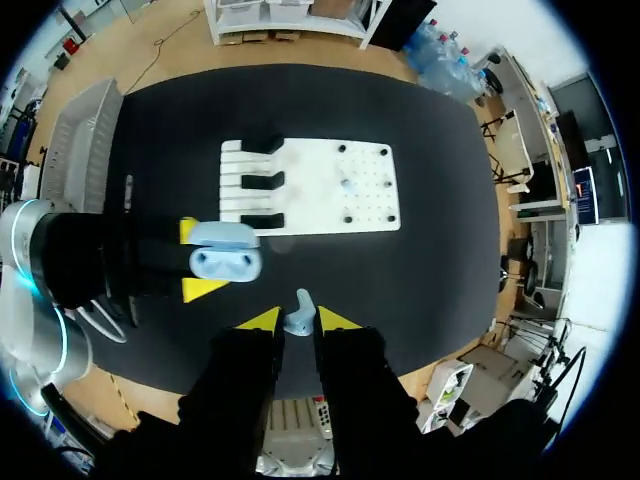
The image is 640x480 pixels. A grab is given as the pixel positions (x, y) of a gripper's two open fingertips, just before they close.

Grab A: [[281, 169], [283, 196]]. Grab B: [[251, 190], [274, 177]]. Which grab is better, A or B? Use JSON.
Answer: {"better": "A", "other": "too_narrow"}

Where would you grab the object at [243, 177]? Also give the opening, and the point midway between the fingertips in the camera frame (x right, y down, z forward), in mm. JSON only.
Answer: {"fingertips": [[262, 171], [263, 197]], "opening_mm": 40, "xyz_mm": [-66, -74, 306]}

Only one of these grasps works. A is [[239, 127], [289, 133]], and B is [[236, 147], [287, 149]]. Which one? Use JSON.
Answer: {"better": "B", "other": "misses"}

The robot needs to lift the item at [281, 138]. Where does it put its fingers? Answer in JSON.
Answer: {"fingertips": [[261, 135], [262, 160]]}

